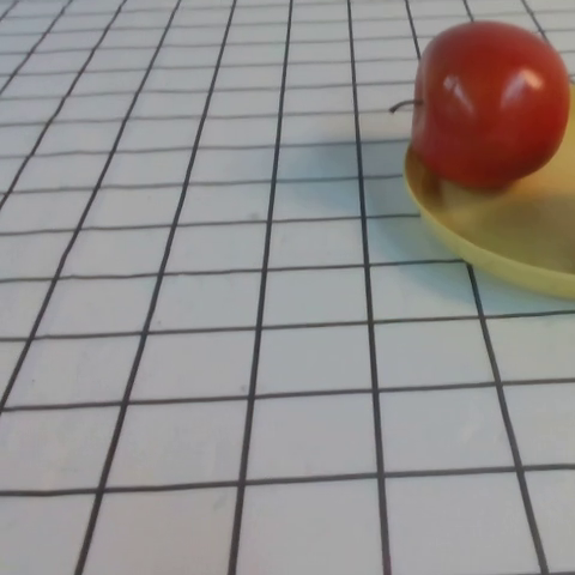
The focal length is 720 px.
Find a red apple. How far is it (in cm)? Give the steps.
Pixel: (491, 102)
Endpoints: (415, 100), (568, 110)
Size in pixels = √((568 − 415)² + (110 − 100)²) = 153 px
Real size ≈ 7.3 cm
Depth = focal length × real size ÷ size in pixels = 720 × 7.3 ÷ 153 = 34.4 cm
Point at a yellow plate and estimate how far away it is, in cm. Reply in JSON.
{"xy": [531, 234], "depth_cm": 35.5}
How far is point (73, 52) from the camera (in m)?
0.55
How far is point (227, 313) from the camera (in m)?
0.32
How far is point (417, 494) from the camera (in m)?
0.25
